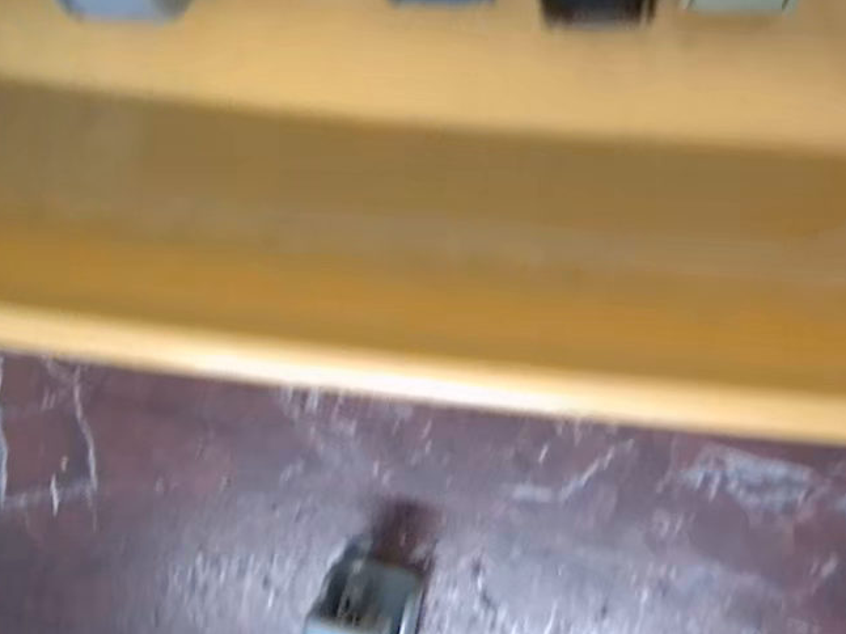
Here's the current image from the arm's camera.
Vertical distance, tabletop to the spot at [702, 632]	0cm
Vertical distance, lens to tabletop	24cm
